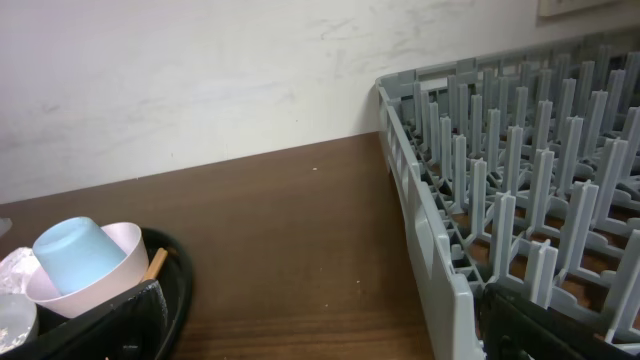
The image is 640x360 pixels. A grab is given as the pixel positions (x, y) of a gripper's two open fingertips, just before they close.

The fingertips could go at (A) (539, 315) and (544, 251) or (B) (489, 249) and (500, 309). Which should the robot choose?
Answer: A

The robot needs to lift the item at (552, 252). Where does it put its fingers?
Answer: [[491, 275], [594, 283]]

